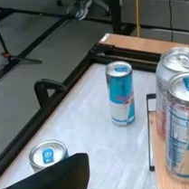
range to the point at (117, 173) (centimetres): 55
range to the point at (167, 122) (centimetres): 31
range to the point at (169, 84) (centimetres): 29
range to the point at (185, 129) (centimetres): 29
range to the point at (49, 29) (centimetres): 298
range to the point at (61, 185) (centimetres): 9
